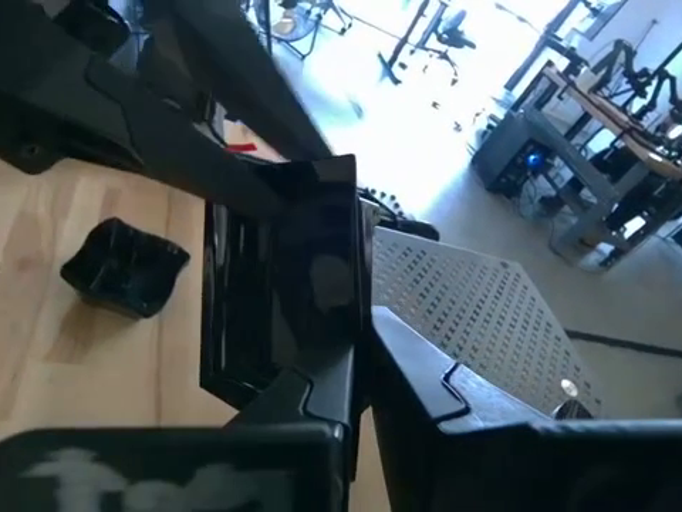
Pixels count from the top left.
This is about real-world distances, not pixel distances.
Q: dist pixel (225, 353) to pixel (405, 147)?
A: The distance is about 353.1 centimeters.
Q: Can you measure pixel (624, 80) to pixel (24, 121)?
A: About 425.3 centimeters apart.
Q: distance camera pixel (624, 80)
A: 351.4 centimeters from the camera.
Q: what is distance of pixel (306, 165) to the camera
A: About 11.0 centimeters from the camera.
Q: Please report the distance between the lens and pixel (405, 147).
A: About 350.9 centimeters.
